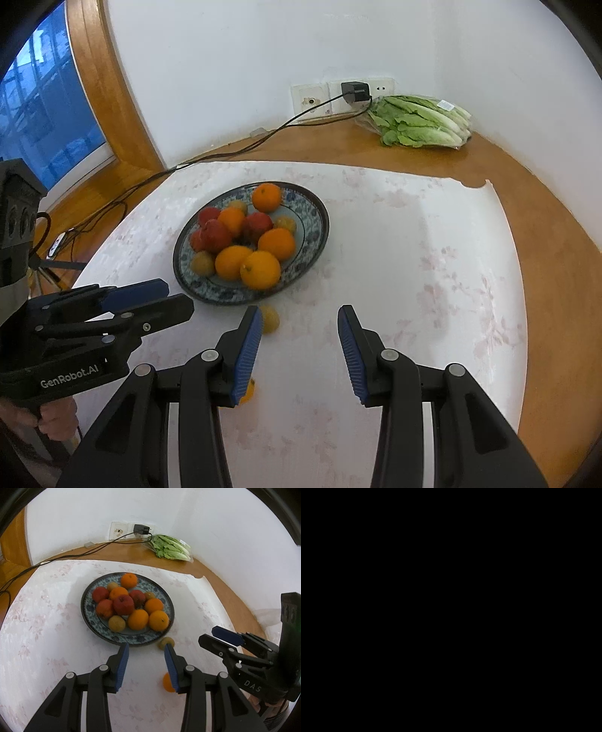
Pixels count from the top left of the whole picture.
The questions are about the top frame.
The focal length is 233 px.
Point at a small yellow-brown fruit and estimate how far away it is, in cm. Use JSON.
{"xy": [272, 318], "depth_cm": 17.6}
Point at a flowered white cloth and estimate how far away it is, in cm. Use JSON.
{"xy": [432, 244], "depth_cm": 21.1}
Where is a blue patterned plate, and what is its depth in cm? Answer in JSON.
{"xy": [316, 233], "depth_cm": 23.2}
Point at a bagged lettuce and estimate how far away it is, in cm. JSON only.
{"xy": [422, 121], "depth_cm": 32.9}
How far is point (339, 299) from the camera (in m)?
0.195
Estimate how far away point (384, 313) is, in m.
0.179
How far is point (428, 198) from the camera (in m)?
0.256
